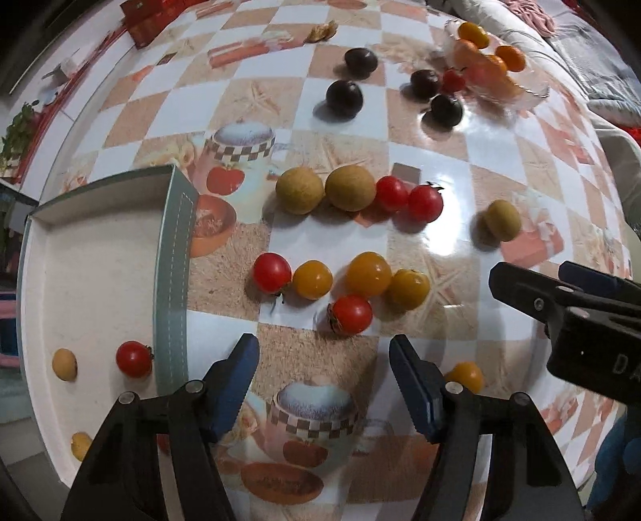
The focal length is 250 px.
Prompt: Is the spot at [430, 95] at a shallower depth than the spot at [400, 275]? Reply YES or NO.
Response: NO

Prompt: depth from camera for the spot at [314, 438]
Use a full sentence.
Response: Relative to the camera, the spot at [314, 438] sits at a depth of 12.2 centimetres.

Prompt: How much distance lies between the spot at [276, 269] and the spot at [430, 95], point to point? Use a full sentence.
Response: The distance separating the spot at [276, 269] and the spot at [430, 95] is roughly 18.4 centimetres.

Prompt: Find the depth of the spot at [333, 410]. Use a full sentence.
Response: From where the picture was taken, the spot at [333, 410] is about 12.5 centimetres away.

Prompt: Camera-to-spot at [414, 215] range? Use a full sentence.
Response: The spot at [414, 215] sits 13.3 centimetres from the camera.

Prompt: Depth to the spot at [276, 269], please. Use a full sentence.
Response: The spot at [276, 269] sits 12.0 centimetres from the camera.

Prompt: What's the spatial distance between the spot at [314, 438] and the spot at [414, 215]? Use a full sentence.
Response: A straight line from the spot at [314, 438] to the spot at [414, 215] would be 14.3 centimetres long.

